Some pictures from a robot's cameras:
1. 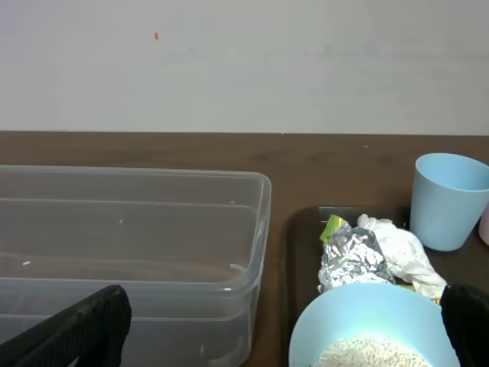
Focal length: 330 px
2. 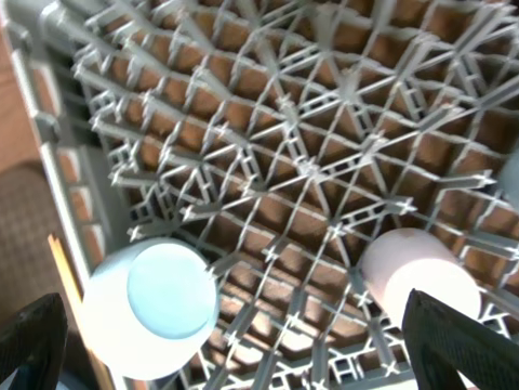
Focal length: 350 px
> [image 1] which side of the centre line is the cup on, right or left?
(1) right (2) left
(1)
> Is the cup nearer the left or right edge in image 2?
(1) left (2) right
(1)
